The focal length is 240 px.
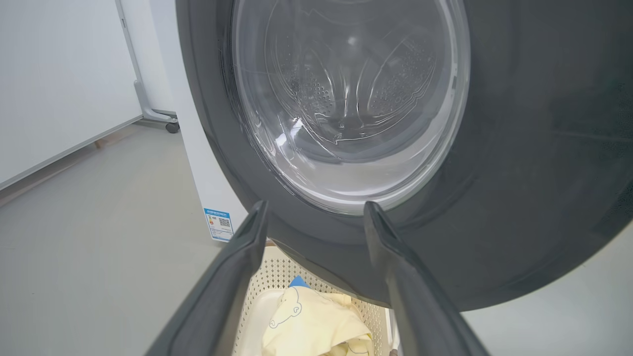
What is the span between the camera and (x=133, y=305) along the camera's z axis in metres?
0.51

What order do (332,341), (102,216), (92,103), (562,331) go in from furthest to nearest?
(92,103) > (102,216) > (562,331) > (332,341)

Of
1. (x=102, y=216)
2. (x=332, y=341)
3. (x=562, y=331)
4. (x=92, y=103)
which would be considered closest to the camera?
(x=332, y=341)

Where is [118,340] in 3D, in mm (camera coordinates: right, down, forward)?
(-387, 332, 458)

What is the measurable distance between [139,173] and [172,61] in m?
0.72

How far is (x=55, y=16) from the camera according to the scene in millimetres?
762

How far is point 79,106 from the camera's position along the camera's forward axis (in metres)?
0.90

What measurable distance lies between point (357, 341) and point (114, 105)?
127.8cm

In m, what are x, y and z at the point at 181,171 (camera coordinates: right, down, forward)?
(-0.505, -0.004, 0.912)

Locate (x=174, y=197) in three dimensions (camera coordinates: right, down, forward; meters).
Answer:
(-0.460, 0.083, 0.792)

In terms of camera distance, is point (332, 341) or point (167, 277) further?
point (167, 277)

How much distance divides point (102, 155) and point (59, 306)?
719mm

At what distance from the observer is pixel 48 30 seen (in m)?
0.75

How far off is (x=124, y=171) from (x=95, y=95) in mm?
346

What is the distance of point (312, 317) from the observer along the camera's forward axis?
15.19 inches

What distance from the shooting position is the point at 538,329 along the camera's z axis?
18.43 inches

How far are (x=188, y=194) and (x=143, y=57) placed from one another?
715 mm

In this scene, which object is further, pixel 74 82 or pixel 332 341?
pixel 74 82

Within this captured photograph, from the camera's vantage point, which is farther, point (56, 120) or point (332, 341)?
point (56, 120)

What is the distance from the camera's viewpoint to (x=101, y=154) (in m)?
1.02

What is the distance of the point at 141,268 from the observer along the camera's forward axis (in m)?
0.58

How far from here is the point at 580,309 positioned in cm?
49.5

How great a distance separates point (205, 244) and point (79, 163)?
0.79 m
